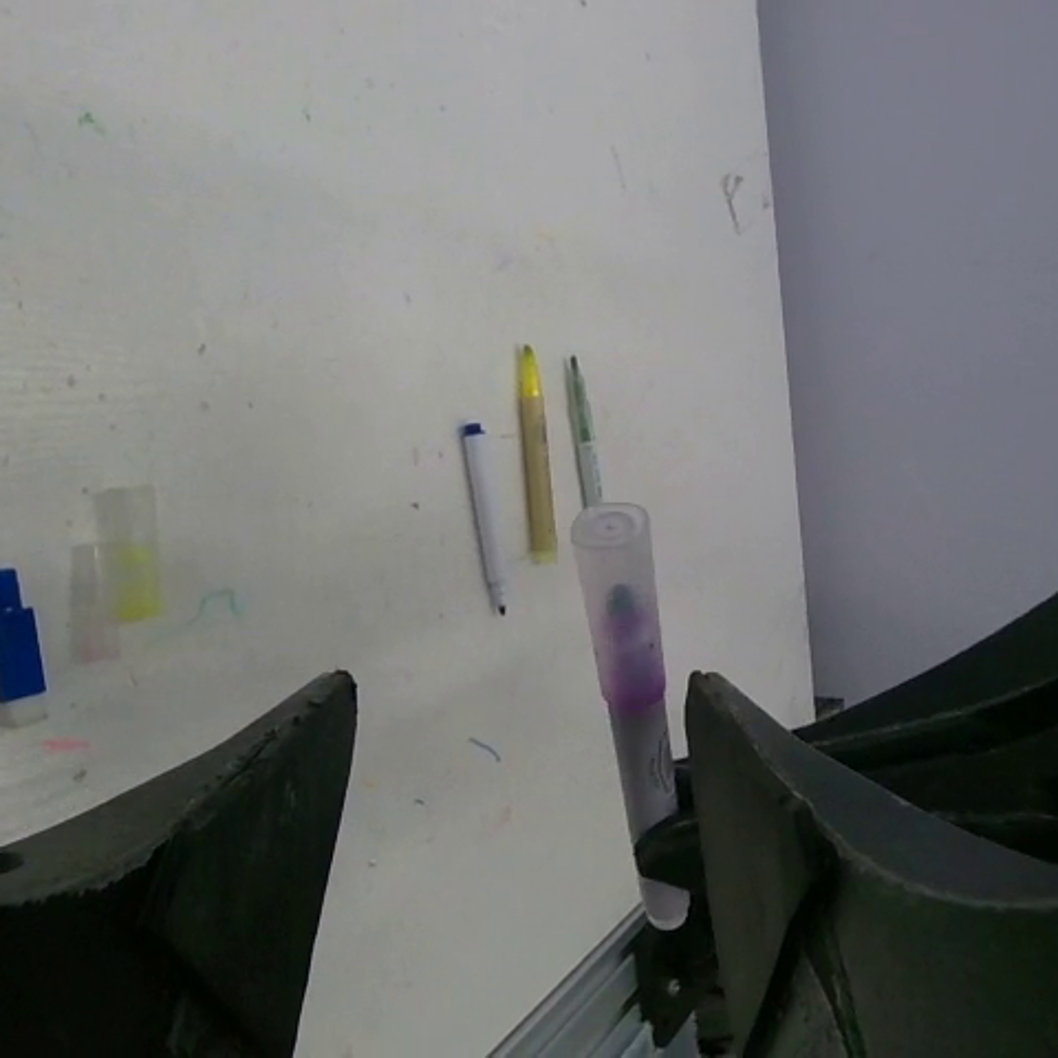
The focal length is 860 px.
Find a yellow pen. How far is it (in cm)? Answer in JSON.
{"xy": [536, 448], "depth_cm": 41.4}
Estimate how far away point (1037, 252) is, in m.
0.66
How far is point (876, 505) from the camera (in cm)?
75.4
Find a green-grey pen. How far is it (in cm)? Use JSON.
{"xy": [580, 435], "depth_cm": 45.5}
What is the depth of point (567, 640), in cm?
44.4
